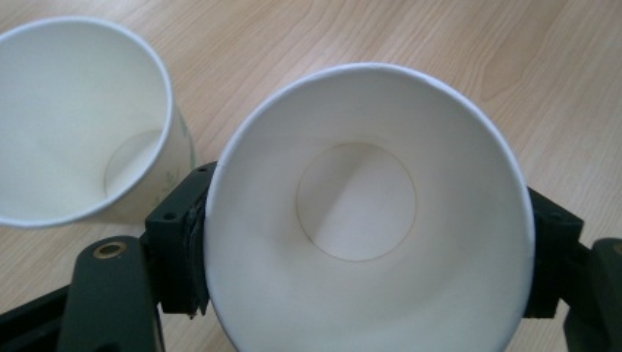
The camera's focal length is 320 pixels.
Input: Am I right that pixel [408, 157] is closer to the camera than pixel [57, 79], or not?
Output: yep
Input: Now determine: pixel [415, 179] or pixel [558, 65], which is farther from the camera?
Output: Looks like pixel [558, 65].
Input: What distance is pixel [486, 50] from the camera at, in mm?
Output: The depth is 211 mm.
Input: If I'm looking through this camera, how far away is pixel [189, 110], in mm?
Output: It's roughly 188 mm from the lens.
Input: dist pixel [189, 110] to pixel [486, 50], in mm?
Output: Somewhere around 196 mm.
